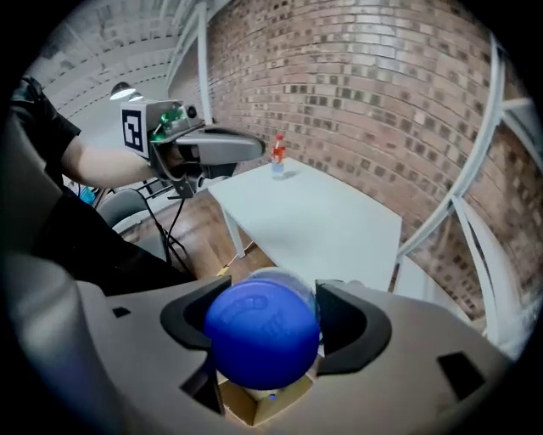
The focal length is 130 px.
Which is at less depth: the spot at pixel (198, 211) or the spot at pixel (352, 206)? Tell me briefly. Going with the spot at pixel (352, 206).
Which is at less depth: the spot at pixel (234, 253) or the spot at pixel (205, 168)? Tell me briefly. Going with the spot at pixel (205, 168).
Which is at less depth: the spot at pixel (212, 160) or the spot at pixel (361, 260)? Tell me briefly. Going with the spot at pixel (212, 160).
Report the depth value at the spot at pixel (366, 129). Report lengths in millimetres. Answer in a sentence. It's roughly 448 millimeters from the lens.
How far is the spot at pixel (234, 253) to the spot at pixel (361, 260), in millimetres? Answer in a sentence. That's roughly 1090 millimeters.
Measure the straight-line distance from the spot at pixel (212, 160) to the spot at pixel (366, 129). Report lengths in millimetres. Tell me briefly. 678 millimeters or so.
